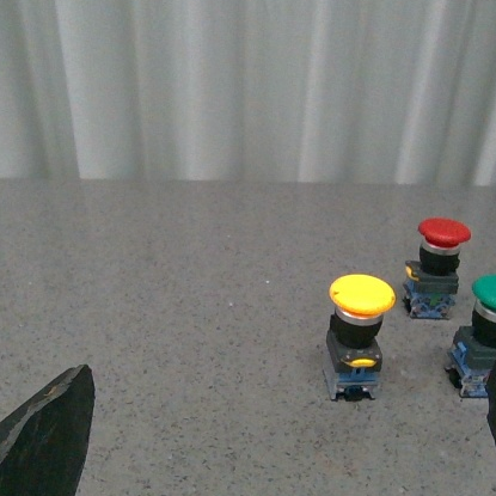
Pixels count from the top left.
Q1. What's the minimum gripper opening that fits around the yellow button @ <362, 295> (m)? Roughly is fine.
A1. 0.04m.

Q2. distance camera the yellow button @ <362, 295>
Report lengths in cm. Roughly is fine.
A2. 28cm.

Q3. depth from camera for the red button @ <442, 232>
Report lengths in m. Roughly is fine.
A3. 0.35m.

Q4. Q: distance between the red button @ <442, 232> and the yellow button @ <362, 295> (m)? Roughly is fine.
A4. 0.12m.

